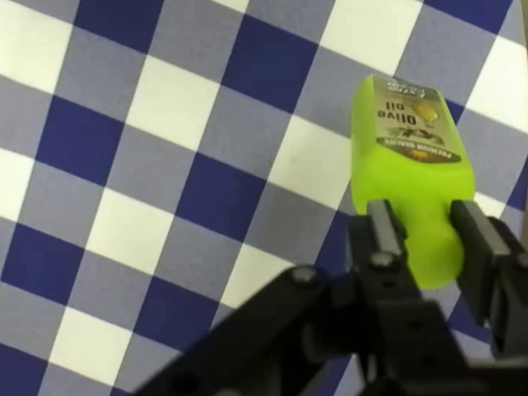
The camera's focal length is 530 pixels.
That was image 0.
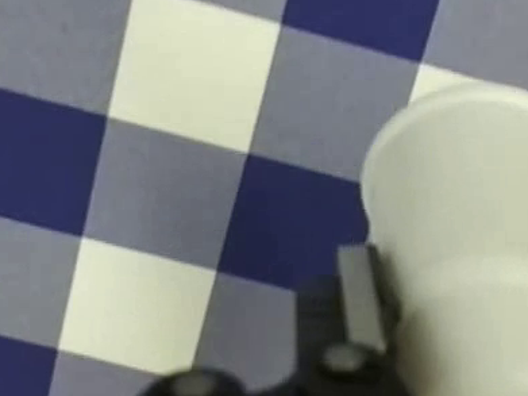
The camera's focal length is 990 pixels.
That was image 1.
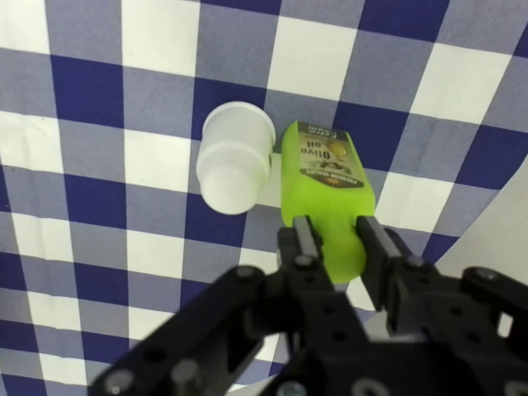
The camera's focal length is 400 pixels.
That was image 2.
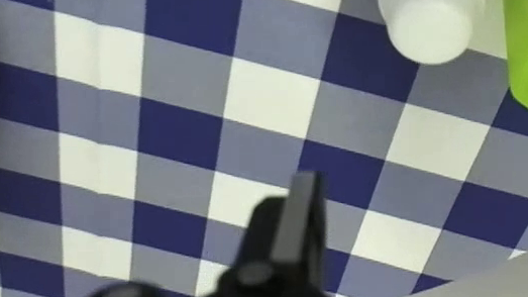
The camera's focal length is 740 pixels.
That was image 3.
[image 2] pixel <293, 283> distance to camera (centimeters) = 12
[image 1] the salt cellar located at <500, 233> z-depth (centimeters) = 14
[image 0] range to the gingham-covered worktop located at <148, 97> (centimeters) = 30
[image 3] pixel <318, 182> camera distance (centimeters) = 15
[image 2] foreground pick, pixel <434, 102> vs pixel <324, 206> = pixel <324, 206>
